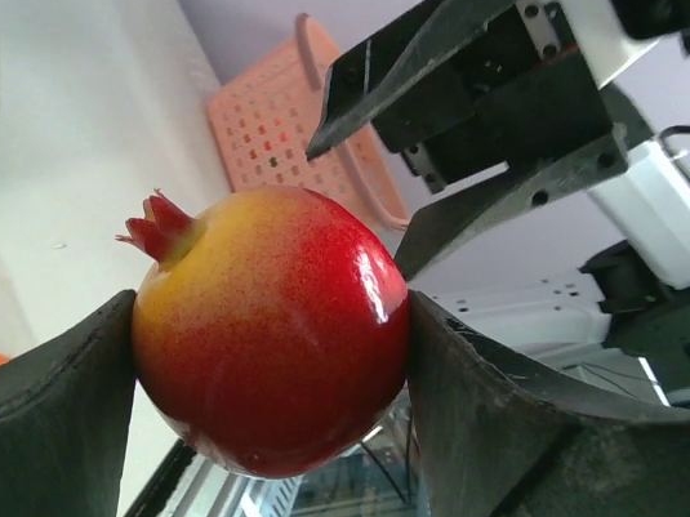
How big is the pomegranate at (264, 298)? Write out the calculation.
Actual size ≈ 6.9 cm
Edge pixels: (259, 190), (273, 477)
Apparent size = √((273 - 259)² + (477 - 190)²) = 287 px
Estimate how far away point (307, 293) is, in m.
0.110
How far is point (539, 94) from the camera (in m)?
0.231
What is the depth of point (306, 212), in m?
0.124
